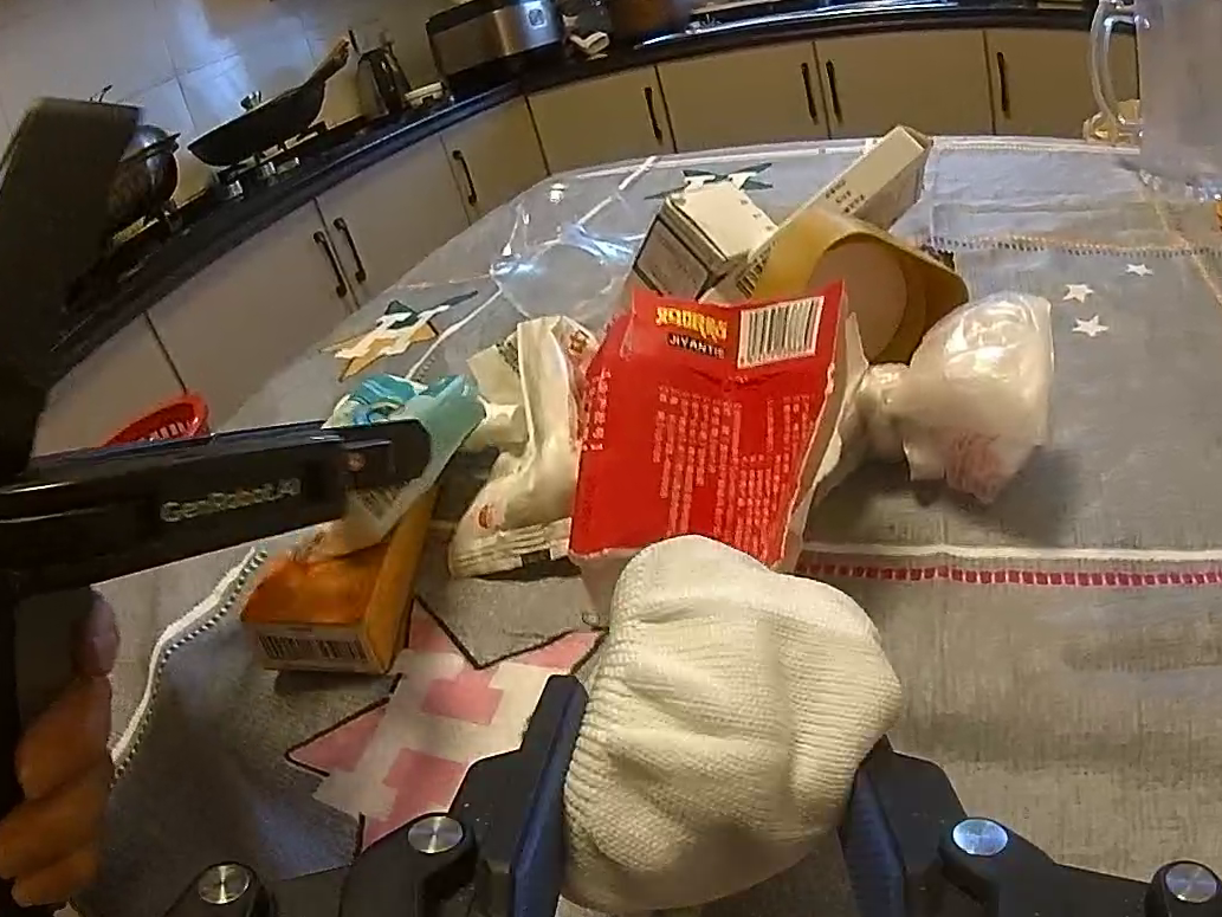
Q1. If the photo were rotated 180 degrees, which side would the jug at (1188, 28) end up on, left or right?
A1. left

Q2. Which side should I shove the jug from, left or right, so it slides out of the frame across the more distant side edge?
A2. right

